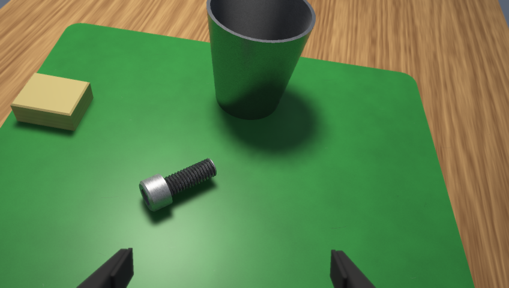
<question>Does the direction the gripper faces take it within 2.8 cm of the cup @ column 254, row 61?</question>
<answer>no</answer>
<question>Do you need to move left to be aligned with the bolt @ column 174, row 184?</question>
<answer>yes</answer>
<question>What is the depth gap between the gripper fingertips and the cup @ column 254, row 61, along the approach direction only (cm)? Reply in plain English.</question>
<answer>The forward distance from the fingertips along the gripper's pointing direction to the cup @ column 254, row 61 is 20.2 cm.</answer>
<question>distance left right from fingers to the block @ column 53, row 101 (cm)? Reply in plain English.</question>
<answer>In the left-right direction, the block @ column 53, row 101 is displaced from the claw by 15.7 cm left.</answer>
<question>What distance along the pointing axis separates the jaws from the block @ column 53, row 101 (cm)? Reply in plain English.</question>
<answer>Measured along the approach axis, the fingertips are short of the block @ column 53, row 101 by 21.7 cm.</answer>
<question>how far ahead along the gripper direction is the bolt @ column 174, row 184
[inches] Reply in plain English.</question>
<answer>The remaining forward travel before the fingers are even with the bolt @ column 174, row 184 is 6.8 in.</answer>
